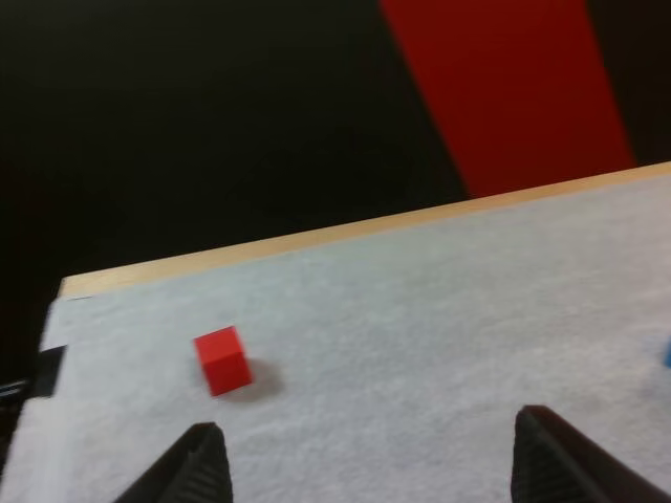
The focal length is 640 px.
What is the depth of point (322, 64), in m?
0.978
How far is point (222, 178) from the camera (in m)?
1.015
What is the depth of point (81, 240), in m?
1.023
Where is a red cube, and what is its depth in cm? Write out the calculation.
Position in the image: (220, 350)
Opposite edges: (214, 333), (232, 388)
Size in pixels = √((232 − 214)² + (388 − 333)²) = 58 px
Actual size ≈ 4.9 cm
Depth = focal length × actual size / size in pixels = 640 × 4.9 / 58 = 54.1 cm
